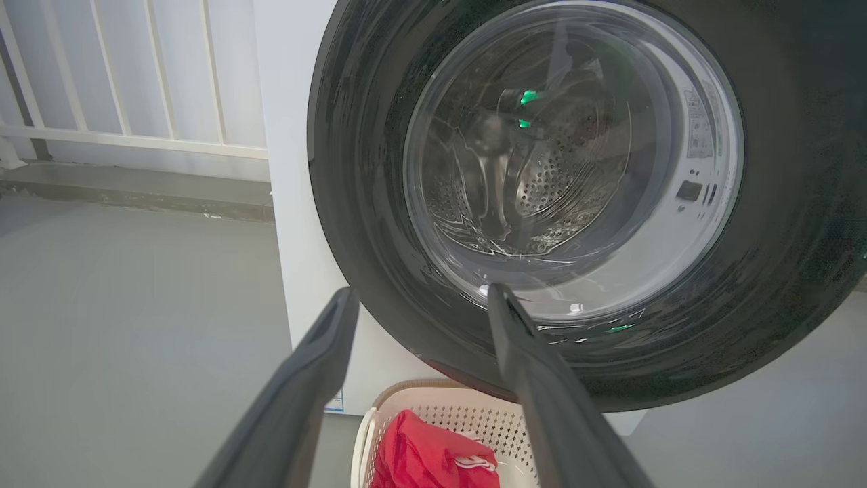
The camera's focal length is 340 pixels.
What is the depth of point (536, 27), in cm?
30.0
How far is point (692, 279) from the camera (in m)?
0.353
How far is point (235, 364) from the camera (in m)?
0.578
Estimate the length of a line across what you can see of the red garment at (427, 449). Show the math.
Physical size ≈ 14.5 cm
Opposite edges: (378, 449), (490, 449)
Size in the image = 490 − 378 = 112 px
